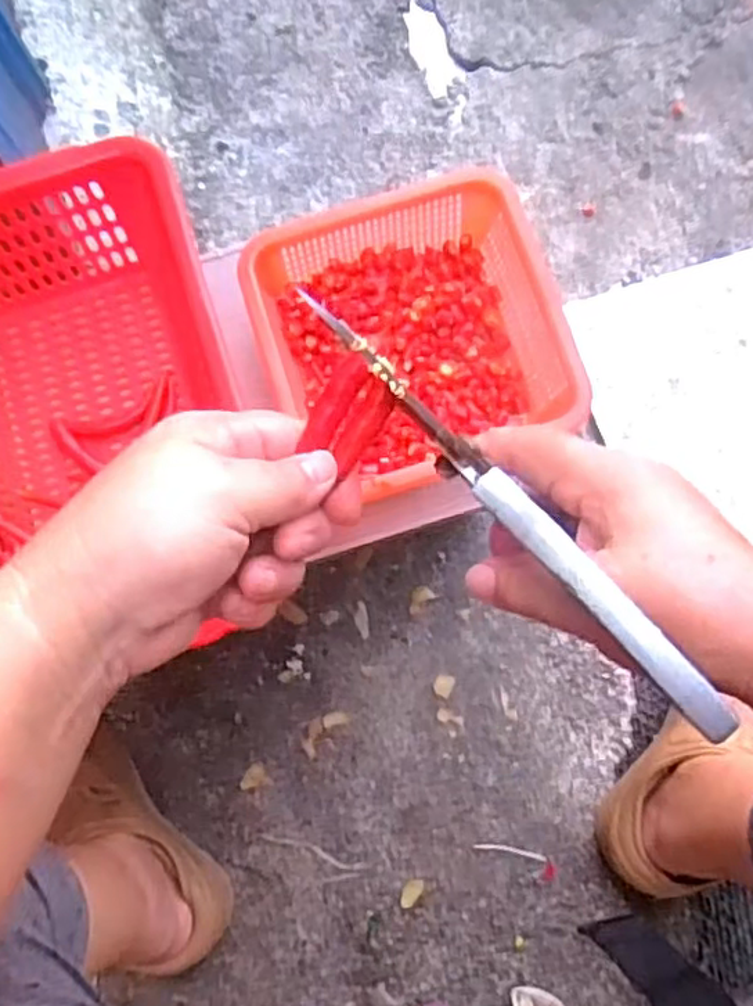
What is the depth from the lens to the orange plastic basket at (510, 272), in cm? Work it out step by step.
Edges: (245, 299), (561, 299)
Physical size across the view ~ 19.6 cm
Size in the image = 561 - 245 = 316 px
Focal length ~ 810 px
Distance from the camera = focal length * physical size / size in the image = 810 * 19.6 / 316 = 50.2 cm
